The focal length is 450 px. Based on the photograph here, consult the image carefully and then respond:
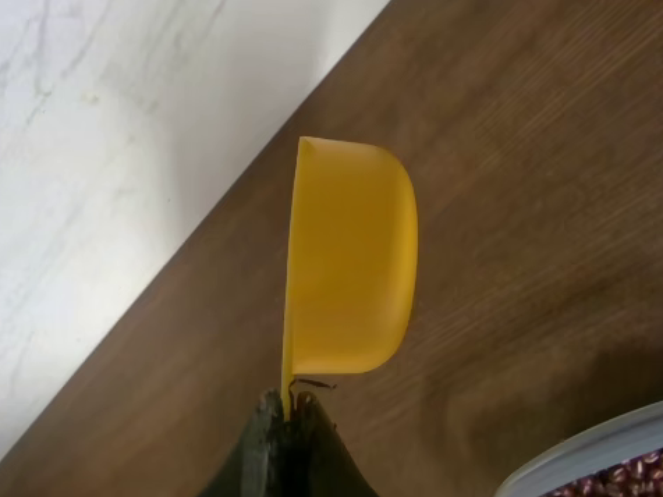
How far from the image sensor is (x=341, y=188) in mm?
106

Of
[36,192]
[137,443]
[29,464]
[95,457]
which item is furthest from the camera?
[29,464]

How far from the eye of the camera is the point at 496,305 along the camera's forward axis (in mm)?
280

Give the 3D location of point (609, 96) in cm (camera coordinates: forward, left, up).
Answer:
(25.1, -14.6, 8.1)

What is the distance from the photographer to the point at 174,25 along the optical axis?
0.856ft

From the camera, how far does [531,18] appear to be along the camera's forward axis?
274 millimetres

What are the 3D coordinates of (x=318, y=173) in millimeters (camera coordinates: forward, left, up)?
(107, 3, 18)

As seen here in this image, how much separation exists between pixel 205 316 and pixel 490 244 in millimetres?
278

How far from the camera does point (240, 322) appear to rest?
409mm

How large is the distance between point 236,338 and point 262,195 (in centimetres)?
13.3

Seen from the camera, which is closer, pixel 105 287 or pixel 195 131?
pixel 195 131

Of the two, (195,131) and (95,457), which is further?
(95,457)

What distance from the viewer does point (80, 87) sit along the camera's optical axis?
0.262 meters

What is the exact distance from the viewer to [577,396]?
0.254m

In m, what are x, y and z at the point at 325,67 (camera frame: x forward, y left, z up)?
(0.351, 0.006, 0.141)

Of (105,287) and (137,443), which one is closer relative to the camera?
(105,287)

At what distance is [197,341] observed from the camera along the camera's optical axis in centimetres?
44.4

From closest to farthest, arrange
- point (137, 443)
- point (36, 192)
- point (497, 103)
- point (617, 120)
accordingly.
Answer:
1. point (617, 120)
2. point (497, 103)
3. point (36, 192)
4. point (137, 443)

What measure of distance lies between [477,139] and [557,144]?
0.150 feet

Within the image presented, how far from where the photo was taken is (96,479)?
555 mm

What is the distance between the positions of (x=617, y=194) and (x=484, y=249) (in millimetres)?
74

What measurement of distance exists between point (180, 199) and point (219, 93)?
117mm

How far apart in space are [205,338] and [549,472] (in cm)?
32.3
